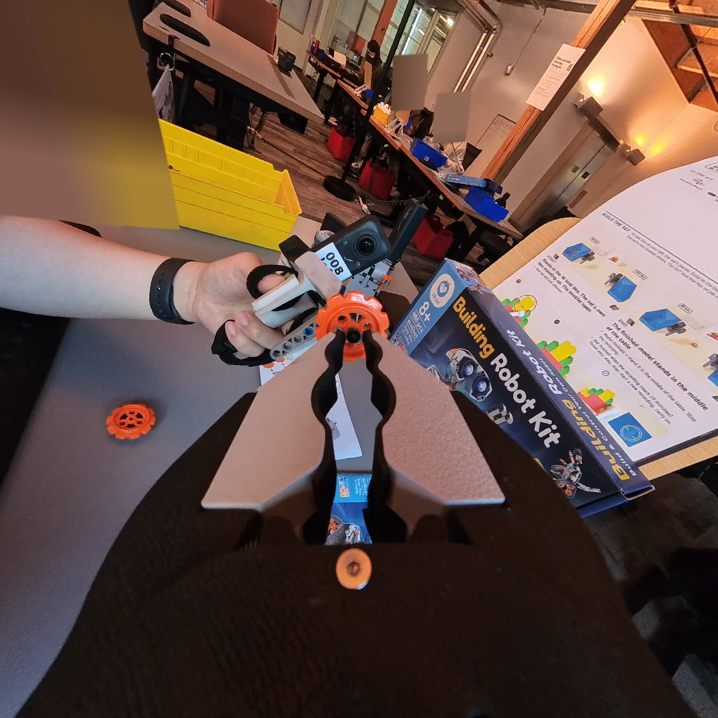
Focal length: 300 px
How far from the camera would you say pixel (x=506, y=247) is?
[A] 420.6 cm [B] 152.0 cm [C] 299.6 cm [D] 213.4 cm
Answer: C
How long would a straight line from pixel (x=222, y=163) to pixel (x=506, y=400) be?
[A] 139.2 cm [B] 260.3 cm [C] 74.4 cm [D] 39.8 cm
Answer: C
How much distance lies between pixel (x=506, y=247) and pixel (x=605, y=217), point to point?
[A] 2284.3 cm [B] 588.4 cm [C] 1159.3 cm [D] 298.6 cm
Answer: D
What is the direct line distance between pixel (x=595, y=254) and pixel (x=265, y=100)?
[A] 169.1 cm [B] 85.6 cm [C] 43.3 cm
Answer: A
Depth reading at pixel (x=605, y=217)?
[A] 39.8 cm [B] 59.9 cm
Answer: A
